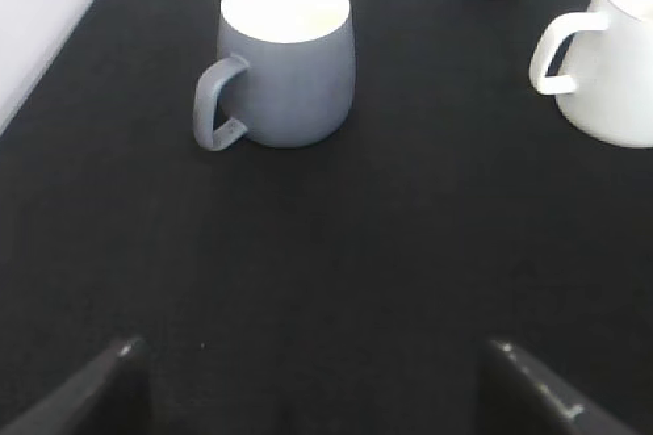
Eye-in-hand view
- Could you estimate how far the white cup at (644, 50) is from the fingertips of the gripper?
A. 0.087 metres
B. 0.346 metres
C. 0.693 metres
D. 0.173 metres
- B. 0.346 metres
